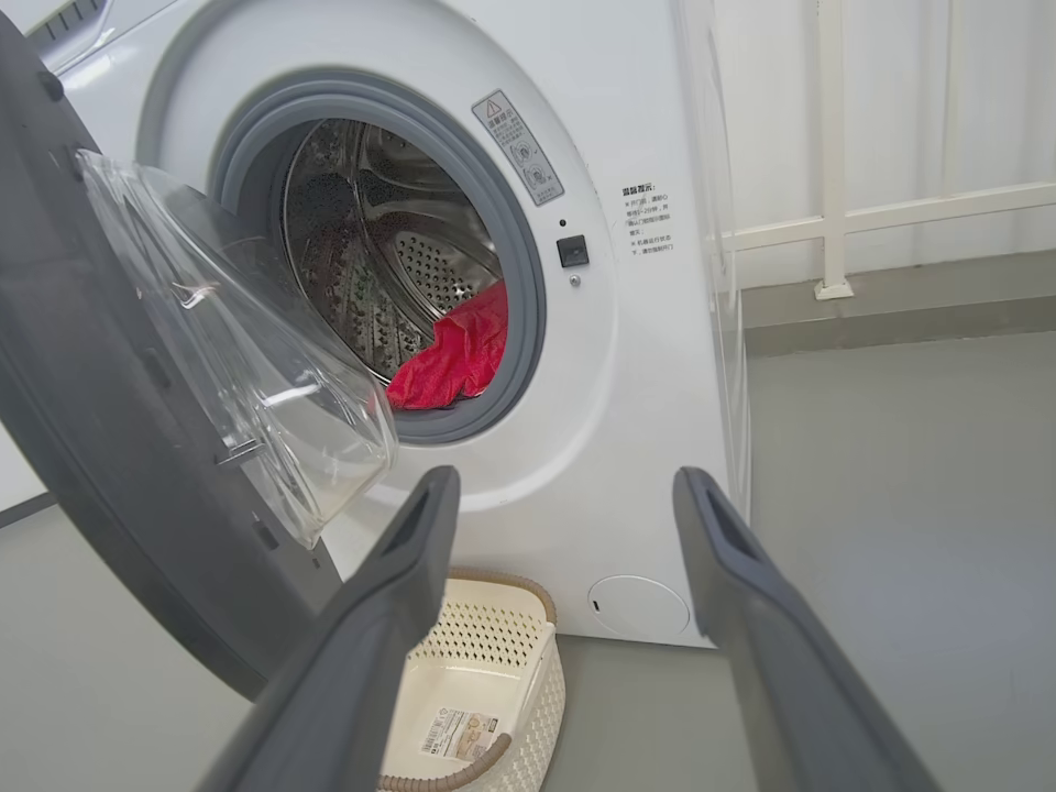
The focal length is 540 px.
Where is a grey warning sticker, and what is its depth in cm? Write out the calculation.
Pixel: (498, 117)
Edge pixels: (486, 98), (553, 198)
Size in the image = √((553 − 486)² + (198 − 98)²) = 120 px
Actual size ≈ 7.9 cm
Depth = focal length × actual size / size in the image = 540 × 7.9 / 120 = 35.5 cm
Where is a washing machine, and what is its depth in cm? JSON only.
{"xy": [459, 146], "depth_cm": 37.7}
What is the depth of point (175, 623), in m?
0.18
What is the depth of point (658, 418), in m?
0.42
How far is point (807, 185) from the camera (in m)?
0.99
